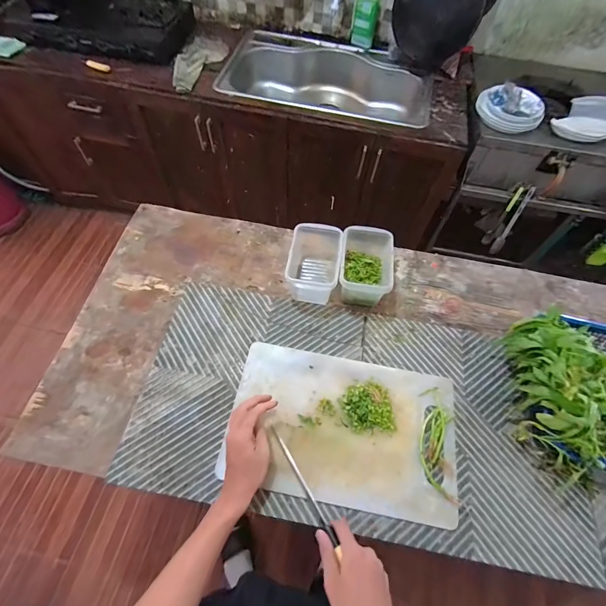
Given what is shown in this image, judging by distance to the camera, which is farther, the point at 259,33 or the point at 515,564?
the point at 259,33

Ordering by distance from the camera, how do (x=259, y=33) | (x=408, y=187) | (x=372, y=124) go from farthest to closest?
(x=259, y=33)
(x=408, y=187)
(x=372, y=124)

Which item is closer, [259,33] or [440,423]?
[440,423]

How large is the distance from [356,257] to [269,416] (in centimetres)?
38.3

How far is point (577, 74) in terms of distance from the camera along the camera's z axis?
4.325 feet

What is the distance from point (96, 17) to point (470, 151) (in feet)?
5.147

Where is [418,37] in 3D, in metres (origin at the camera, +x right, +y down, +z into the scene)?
(0.448, -1.036, 1.312)

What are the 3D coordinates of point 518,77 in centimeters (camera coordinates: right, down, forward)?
(91.1, -95.3, 142.5)

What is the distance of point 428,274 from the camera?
78.4cm

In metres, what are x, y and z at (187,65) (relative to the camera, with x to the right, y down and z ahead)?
(-0.467, -0.963, 1.366)

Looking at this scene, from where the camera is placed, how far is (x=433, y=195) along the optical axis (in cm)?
137.4

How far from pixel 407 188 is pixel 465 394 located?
967 millimetres

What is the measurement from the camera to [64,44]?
136.3 centimetres

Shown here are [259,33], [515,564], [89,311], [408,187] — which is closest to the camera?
[515,564]

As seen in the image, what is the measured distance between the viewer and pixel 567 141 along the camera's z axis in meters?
1.160

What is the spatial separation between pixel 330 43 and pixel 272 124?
1.897ft

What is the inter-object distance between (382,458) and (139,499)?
1197 mm

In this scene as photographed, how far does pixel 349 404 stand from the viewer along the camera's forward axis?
613 mm

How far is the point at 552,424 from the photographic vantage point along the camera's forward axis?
525 mm

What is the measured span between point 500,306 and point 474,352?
143 millimetres

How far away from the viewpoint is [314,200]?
1.536 metres

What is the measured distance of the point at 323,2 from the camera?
1.410 metres

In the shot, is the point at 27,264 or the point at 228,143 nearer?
the point at 228,143
